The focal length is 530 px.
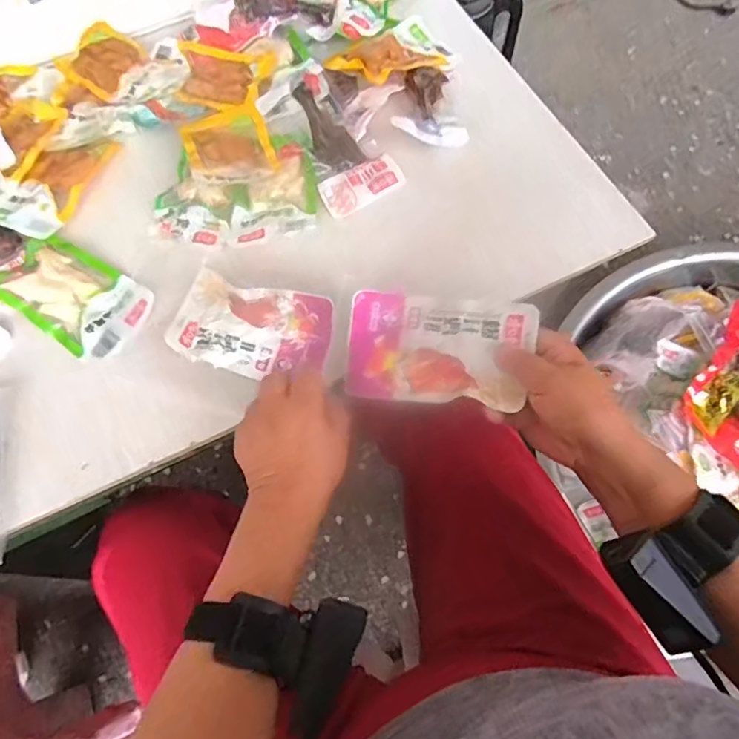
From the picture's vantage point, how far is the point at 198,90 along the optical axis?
563 millimetres

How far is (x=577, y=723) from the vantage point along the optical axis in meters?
0.224

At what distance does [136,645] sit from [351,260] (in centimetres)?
35.7

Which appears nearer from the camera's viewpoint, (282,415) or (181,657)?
(181,657)

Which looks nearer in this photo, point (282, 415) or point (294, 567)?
point (294, 567)

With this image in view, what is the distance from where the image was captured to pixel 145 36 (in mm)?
606

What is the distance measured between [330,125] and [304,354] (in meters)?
0.244

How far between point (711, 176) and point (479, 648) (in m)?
1.119

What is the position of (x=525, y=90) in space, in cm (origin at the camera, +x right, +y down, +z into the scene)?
(16.4, -29.3, 56.1)

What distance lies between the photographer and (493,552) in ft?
1.395

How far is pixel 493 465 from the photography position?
0.439 m

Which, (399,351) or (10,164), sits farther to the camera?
(10,164)

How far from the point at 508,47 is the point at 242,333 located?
3.082ft

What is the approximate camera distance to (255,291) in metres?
0.450

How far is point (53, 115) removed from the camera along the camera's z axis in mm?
541

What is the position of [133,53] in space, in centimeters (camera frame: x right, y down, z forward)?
(-25.4, -34.1, 57.7)

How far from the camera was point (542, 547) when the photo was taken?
42.0 centimetres

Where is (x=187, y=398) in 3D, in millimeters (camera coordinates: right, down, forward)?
(-150, 24, 440)

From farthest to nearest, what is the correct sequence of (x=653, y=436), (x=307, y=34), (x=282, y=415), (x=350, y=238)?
(x=653, y=436)
(x=307, y=34)
(x=350, y=238)
(x=282, y=415)

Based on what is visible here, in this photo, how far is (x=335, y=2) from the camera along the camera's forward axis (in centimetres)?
57.5

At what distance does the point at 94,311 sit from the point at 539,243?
1.315ft

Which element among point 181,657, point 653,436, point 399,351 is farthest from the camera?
point 653,436

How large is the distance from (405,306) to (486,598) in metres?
0.237
